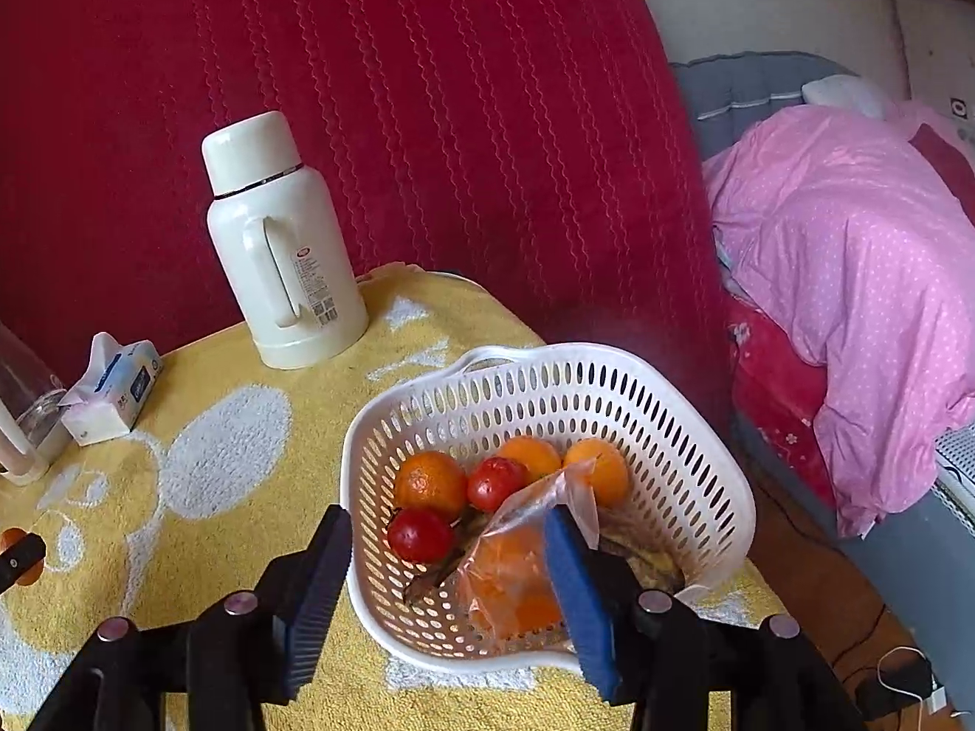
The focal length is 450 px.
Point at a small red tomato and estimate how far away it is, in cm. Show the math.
Position in the image: (495, 479)
Edge pixels: (469, 502), (518, 462)
Size in the image = √((518 - 469)² + (502 - 462)²) = 63 px
Physical size ≈ 3.1 cm
Depth = focal length × physical size / size in the image = 450 × 3.1 / 63 = 22.1 cm
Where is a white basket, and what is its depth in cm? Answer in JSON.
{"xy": [557, 393], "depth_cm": 26.2}
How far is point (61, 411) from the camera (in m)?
0.413
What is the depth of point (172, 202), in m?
0.693
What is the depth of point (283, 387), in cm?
40.7
